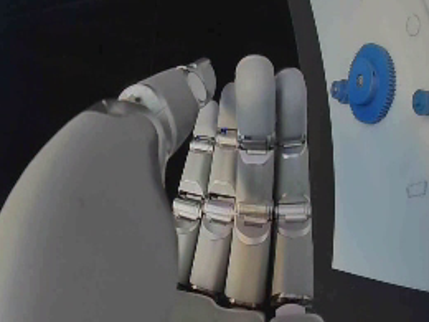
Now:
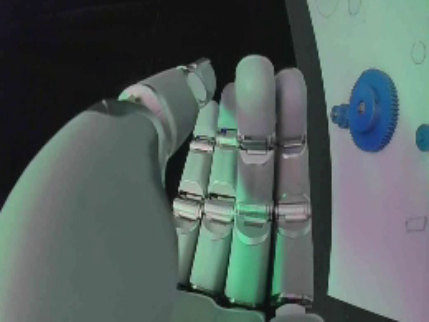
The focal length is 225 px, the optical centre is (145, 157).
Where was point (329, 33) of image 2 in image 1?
[327, 13]
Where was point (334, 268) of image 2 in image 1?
[338, 240]
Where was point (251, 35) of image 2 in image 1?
[251, 20]
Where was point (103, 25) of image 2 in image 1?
[103, 15]
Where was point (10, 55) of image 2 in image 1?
[12, 49]
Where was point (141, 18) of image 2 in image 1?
[141, 8]
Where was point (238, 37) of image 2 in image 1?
[238, 22]
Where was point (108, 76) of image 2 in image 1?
[110, 66]
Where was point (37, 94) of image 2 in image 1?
[39, 87]
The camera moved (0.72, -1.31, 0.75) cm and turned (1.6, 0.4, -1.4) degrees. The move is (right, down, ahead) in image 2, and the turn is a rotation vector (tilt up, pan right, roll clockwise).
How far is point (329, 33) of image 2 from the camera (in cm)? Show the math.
Match in image 1: (327, 13)
Lens distortion: too large to triangulate
Depth by eye ≈ 20.7 cm
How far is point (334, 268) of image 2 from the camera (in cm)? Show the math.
Match in image 1: (338, 240)
Lens distortion: too large to triangulate
Depth by eye ≈ 19.1 cm
